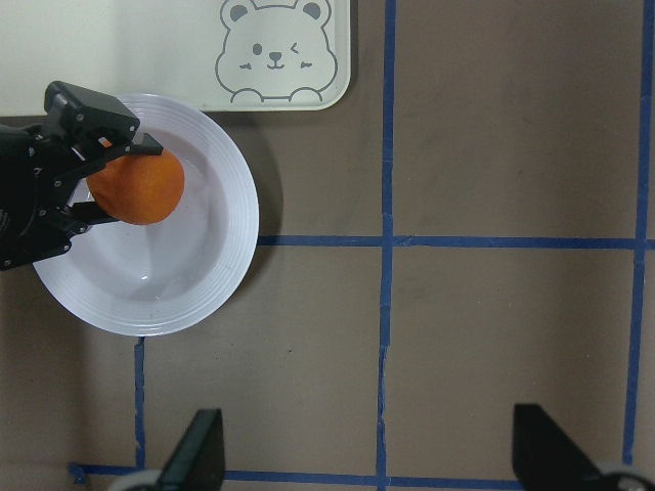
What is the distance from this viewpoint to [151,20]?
45.3 cm

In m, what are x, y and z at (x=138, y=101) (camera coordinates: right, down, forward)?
(-0.176, -0.127, 0.426)

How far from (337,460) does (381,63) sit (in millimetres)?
391

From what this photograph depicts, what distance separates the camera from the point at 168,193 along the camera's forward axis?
0.40m

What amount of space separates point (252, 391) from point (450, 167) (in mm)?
294

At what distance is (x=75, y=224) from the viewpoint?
0.34 m

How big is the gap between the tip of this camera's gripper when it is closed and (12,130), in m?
0.28

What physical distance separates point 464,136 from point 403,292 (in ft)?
0.52

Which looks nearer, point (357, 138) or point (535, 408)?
point (535, 408)

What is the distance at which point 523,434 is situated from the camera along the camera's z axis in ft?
0.46

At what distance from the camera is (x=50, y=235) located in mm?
333

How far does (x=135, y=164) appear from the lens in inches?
14.71

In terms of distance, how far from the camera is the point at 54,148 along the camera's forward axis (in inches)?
11.91

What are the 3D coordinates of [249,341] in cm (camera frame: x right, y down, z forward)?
(-8.4, 9.8, 47.0)

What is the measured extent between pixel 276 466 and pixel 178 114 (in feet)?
1.17

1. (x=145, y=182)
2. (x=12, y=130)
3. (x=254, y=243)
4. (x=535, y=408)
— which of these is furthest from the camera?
(x=254, y=243)

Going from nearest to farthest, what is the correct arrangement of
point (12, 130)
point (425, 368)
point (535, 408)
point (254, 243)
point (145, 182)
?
point (535, 408) < point (12, 130) < point (145, 182) < point (254, 243) < point (425, 368)

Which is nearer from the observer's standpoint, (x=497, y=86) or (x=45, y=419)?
(x=497, y=86)

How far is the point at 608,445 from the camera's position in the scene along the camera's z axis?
46.0 cm

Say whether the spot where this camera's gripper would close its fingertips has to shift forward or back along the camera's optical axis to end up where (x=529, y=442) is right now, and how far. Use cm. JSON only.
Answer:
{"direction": "back", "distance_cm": 2.5}

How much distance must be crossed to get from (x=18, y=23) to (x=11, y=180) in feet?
0.89

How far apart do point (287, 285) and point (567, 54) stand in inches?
13.50

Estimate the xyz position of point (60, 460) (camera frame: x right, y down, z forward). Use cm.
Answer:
(-28.2, 22.6, 48.5)

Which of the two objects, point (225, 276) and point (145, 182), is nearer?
point (145, 182)

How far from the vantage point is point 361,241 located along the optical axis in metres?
0.46

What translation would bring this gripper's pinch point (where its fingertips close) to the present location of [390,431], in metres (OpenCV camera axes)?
(0.046, 0.127, 0.309)

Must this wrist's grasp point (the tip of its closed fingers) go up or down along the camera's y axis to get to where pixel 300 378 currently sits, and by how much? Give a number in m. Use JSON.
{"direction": "down", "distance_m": 0.076}
